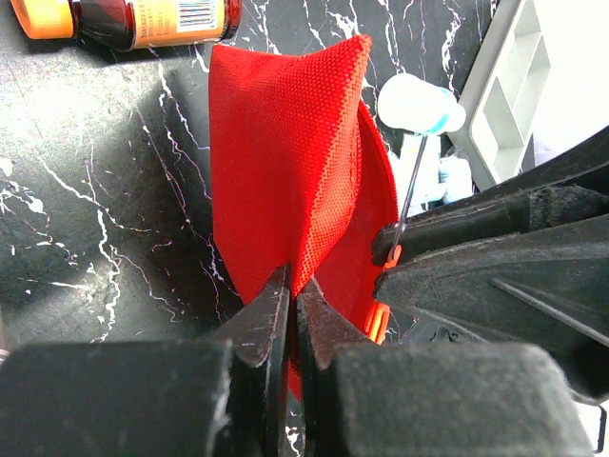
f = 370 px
1. Would a 8 centimetres slot accommodate the white bottle located at (420, 107) widthwise?
yes
2. closest to cam between the white bottle located at (420, 107) and the red cloth located at (303, 186)? Answer in a sentence.
It looks like the red cloth is nearer.
3. need distance the red cloth located at (303, 186) to the white bottle located at (420, 107)
Tell me briefly.
Somewhere around 25.4 centimetres.
